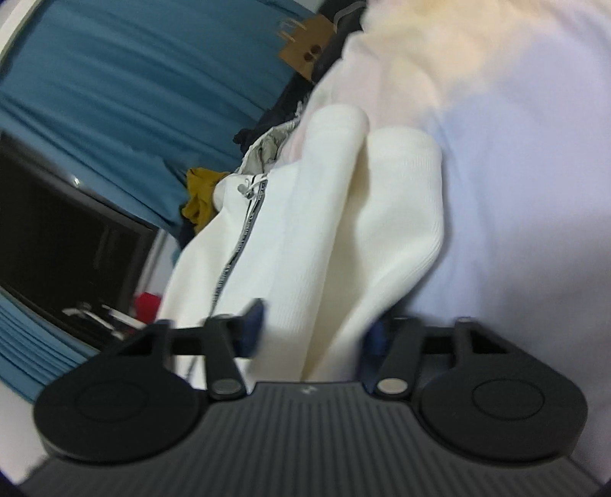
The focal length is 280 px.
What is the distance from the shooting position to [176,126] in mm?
1164

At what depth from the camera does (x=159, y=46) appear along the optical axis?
1032 millimetres

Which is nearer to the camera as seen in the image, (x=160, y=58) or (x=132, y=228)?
(x=160, y=58)

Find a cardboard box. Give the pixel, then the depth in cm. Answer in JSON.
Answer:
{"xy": [305, 49], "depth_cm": 104.3}

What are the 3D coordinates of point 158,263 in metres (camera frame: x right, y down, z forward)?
(-0.789, 0.106, 1.314)

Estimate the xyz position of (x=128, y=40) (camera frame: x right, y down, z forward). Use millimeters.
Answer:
(-951, -1049, 951)

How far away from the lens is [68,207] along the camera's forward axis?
1170 mm

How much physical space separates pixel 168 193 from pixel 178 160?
0.577ft

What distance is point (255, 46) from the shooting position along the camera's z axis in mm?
1219

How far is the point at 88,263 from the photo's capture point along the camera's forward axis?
126.8 centimetres

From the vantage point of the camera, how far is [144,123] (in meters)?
1.095

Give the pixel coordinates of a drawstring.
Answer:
[248,187]

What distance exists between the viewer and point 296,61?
1077 millimetres

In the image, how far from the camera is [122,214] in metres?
1.307

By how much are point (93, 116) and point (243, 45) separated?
0.851 metres

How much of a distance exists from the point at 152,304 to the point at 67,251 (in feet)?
2.251

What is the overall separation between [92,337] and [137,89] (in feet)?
4.792

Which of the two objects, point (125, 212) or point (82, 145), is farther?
point (125, 212)
